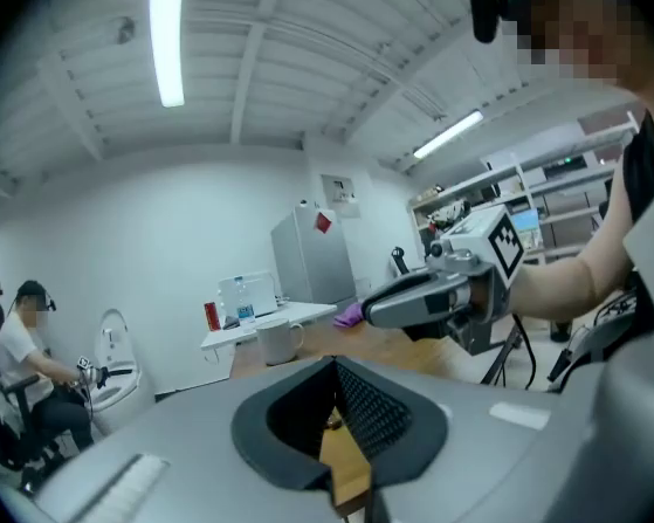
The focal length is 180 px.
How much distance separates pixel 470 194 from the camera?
100.82 inches

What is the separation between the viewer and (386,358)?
0.290 metres

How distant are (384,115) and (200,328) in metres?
3.511

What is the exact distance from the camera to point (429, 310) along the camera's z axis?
142mm

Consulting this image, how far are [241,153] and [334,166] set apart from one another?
4.025 feet

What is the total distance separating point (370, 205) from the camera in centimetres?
254.9

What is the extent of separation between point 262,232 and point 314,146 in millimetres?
1415

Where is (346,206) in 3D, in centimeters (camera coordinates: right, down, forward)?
(25.8, -73.5, 230.0)

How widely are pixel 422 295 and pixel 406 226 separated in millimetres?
3419

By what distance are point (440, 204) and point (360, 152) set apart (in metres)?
1.811

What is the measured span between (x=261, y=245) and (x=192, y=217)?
0.799 meters

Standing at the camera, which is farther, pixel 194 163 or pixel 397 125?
pixel 397 125

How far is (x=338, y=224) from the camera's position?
170.3 cm

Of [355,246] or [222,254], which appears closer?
[222,254]

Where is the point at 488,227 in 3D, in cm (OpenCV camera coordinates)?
(15.2, -3.5, 12.9)

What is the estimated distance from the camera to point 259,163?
6.710 ft

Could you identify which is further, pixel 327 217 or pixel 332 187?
pixel 332 187

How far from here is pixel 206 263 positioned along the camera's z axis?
1.606 metres

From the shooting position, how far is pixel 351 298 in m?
1.616

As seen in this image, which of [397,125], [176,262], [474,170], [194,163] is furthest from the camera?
[474,170]

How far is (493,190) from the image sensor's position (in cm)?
226.5

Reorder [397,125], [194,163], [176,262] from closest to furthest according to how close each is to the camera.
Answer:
[176,262]
[194,163]
[397,125]

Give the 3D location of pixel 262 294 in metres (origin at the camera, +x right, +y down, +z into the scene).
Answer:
(-0.375, 0.187, 0.991)
